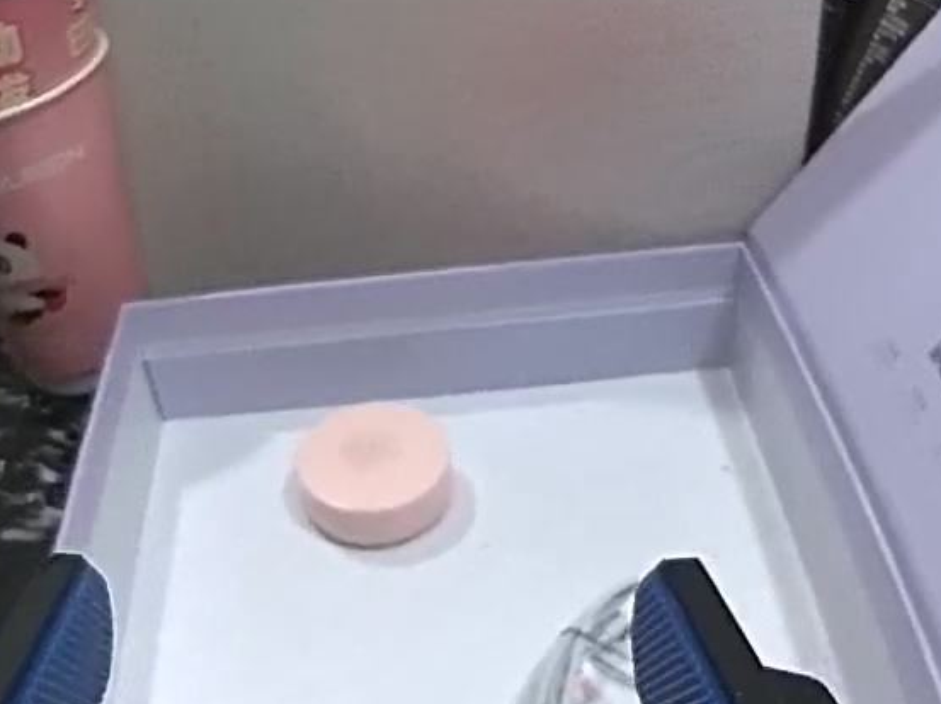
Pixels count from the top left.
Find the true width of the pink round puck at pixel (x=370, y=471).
0.049 meters
